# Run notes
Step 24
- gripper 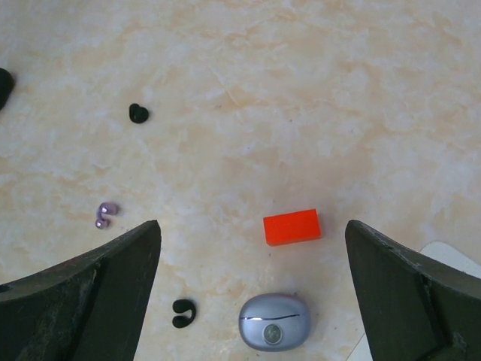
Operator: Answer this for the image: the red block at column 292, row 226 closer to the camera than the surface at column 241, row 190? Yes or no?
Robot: yes
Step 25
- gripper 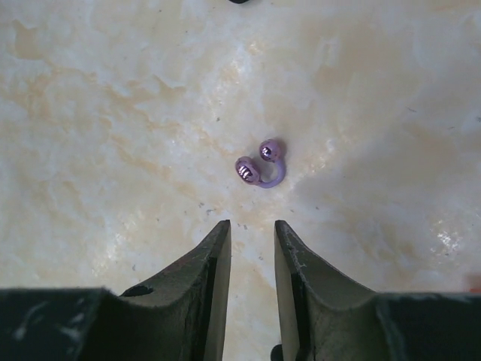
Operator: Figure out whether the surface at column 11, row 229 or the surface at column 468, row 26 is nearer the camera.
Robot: the surface at column 468, row 26
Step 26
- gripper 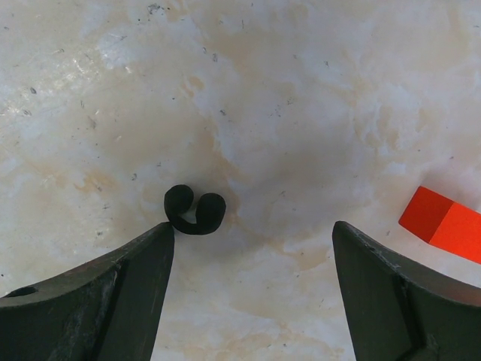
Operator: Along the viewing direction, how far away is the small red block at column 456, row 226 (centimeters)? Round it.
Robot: 16 centimetres
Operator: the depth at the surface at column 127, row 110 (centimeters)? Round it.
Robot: 13 centimetres
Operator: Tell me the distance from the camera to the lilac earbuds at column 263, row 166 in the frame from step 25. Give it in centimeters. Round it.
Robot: 20 centimetres
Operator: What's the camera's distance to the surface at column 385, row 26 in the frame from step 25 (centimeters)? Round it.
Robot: 16 centimetres
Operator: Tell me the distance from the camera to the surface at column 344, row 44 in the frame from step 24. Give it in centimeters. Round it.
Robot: 37 centimetres
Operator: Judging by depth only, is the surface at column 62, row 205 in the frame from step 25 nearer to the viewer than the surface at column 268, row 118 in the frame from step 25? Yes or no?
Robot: no
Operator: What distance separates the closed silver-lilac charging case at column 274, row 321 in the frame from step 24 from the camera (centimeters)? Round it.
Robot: 27 centimetres
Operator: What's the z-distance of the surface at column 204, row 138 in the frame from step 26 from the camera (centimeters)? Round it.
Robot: 14 centimetres
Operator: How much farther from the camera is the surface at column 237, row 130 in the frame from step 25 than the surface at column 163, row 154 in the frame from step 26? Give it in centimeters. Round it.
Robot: 6 centimetres
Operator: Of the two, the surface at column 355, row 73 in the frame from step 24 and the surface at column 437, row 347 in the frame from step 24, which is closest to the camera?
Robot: the surface at column 437, row 347 in the frame from step 24
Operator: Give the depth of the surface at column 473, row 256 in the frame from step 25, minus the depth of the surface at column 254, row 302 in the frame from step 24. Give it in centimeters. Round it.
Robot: -13 centimetres
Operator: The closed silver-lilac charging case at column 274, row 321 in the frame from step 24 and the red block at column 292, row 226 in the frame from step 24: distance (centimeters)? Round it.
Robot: 8 centimetres
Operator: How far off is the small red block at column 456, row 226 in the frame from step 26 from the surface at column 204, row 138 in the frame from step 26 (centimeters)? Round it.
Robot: 13 centimetres
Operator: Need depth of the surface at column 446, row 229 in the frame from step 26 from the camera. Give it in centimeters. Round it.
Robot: 16 centimetres
